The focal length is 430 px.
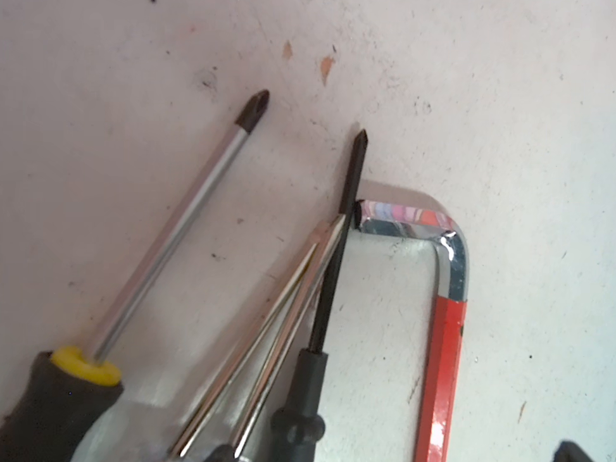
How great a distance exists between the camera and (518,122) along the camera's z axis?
0.165m

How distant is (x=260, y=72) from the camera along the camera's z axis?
124mm

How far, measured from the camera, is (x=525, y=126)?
16.7 cm

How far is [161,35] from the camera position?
0.114 m

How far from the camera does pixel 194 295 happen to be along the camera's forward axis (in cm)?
12.3

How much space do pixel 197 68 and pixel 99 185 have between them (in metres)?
0.036

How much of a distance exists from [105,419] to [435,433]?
10.5 centimetres

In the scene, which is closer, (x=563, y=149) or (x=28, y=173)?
(x=28, y=173)

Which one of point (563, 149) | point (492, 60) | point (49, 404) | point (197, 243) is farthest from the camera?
point (563, 149)

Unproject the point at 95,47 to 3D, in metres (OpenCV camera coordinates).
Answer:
(-0.047, -0.040, 0.110)

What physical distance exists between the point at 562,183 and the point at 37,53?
19.2 centimetres

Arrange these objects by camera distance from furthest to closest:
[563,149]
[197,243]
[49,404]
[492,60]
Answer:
[563,149]
[492,60]
[197,243]
[49,404]

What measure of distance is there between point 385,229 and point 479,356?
0.077m

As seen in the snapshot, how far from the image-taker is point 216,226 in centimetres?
12.4

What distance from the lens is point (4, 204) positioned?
0.351 ft

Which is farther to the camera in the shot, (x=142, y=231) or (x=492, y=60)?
(x=492, y=60)

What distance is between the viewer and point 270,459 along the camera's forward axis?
0.126 metres

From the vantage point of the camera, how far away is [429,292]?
0.510 ft

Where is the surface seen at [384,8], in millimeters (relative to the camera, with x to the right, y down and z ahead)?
(26, -68, 136)

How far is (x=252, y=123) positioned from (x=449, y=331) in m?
0.094

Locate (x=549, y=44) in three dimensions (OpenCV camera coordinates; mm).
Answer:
(105, -76, 167)

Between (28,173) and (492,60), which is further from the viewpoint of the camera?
(492,60)

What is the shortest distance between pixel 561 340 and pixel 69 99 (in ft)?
0.691
